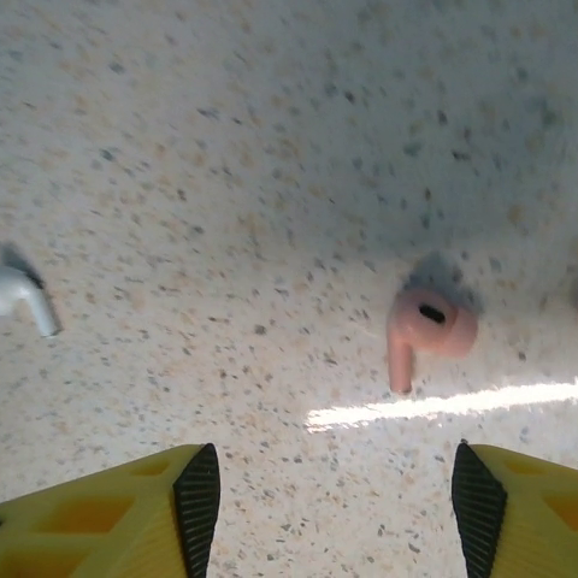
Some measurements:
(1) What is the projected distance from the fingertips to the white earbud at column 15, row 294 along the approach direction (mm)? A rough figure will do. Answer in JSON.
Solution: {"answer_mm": 84}
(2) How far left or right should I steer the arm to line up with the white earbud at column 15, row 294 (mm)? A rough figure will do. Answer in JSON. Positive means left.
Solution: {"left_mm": 116}
